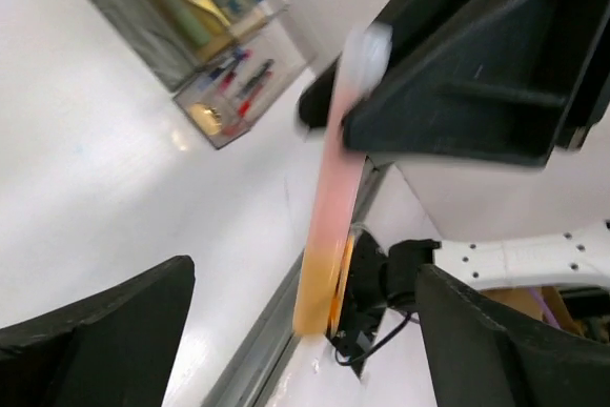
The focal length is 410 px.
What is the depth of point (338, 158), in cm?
13.2
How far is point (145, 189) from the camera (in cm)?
41.9
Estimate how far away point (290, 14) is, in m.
0.697
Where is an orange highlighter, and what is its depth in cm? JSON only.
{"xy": [364, 60], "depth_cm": 12.8}
